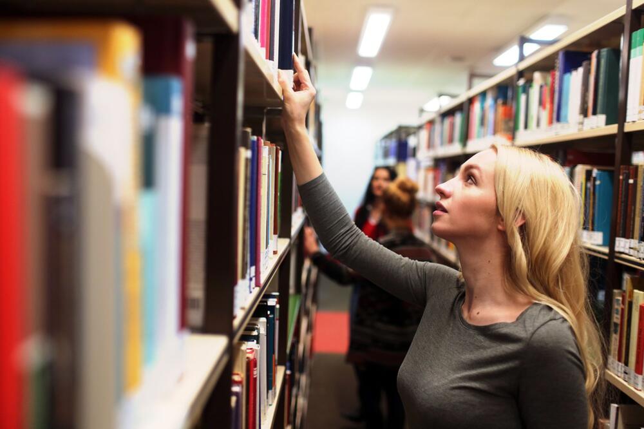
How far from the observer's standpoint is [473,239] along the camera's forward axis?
1.35 metres

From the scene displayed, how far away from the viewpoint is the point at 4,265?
11.8 inches

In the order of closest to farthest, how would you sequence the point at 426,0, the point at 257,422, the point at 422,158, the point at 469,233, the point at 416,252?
the point at 257,422, the point at 469,233, the point at 416,252, the point at 426,0, the point at 422,158

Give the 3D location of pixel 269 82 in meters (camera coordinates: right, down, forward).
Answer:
(-0.10, -0.26, 1.01)

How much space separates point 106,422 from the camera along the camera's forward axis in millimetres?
356

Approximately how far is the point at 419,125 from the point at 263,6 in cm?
556

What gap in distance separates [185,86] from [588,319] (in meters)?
1.22

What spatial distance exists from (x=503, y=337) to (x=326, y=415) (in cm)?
271

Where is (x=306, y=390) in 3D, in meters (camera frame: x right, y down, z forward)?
(-0.11, 1.20, 3.46)

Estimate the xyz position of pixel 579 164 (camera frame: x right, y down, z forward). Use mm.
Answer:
(1180, -228, 2312)

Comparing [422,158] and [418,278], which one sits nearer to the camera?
[418,278]

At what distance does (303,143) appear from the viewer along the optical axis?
132cm

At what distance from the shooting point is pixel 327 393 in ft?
13.1

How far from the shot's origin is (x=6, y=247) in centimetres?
30

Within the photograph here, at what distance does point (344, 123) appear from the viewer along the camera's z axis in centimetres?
1073

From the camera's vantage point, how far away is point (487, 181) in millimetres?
1339

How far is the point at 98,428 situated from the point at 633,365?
6.08 ft

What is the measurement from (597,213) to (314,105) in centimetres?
179

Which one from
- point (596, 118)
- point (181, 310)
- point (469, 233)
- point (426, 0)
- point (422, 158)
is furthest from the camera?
point (422, 158)

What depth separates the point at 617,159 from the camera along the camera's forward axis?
1.88 meters

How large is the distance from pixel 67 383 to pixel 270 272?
2.64 ft

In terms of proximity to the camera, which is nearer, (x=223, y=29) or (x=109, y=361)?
(x=109, y=361)

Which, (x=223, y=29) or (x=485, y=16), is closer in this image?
(x=223, y=29)
